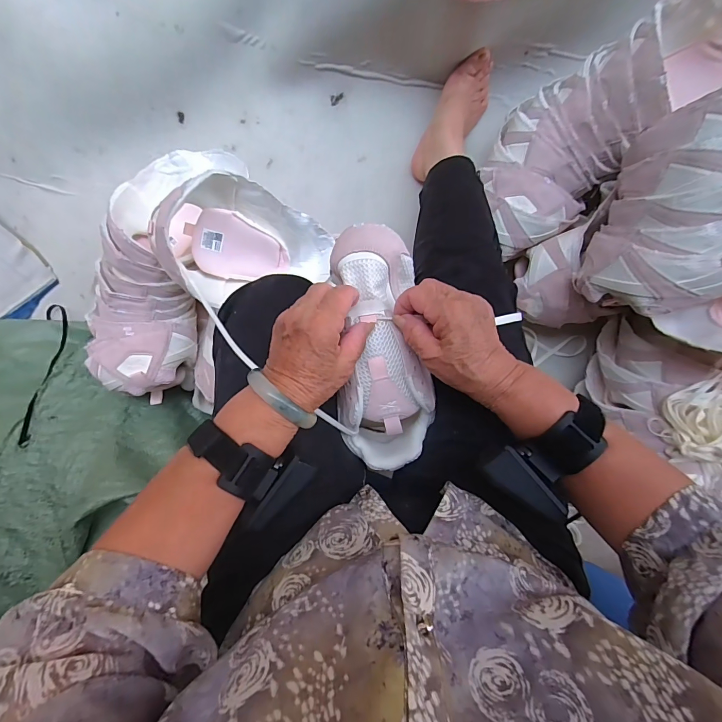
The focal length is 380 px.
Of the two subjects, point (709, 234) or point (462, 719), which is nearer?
point (462, 719)

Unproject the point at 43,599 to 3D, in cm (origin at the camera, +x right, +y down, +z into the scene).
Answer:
(-18.1, 13.6, 21.4)

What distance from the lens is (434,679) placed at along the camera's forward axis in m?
0.178

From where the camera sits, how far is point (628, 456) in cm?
26.4

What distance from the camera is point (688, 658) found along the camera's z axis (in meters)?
0.215

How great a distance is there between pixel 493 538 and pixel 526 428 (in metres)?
0.096

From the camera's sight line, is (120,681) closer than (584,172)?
Yes

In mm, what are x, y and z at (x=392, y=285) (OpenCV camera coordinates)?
(30, -73, 364)

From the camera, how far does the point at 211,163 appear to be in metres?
0.577

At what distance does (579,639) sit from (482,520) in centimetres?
11.8

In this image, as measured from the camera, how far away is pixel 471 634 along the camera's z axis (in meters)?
0.203

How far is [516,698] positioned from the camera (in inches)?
7.01

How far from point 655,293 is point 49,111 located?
3.162 ft

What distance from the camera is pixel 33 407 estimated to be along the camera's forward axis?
0.578 metres

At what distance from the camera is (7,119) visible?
2.115ft

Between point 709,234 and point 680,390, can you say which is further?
point 680,390

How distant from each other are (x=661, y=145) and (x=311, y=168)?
507 mm

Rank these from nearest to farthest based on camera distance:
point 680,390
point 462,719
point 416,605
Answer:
point 462,719
point 416,605
point 680,390

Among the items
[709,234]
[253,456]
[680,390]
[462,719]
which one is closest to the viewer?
[462,719]

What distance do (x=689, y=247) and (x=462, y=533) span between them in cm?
41.7

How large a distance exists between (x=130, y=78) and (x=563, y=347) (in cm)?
88.4

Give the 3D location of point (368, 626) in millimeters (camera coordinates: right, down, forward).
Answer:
(4, 137, 193)

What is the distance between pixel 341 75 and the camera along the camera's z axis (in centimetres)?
65.7
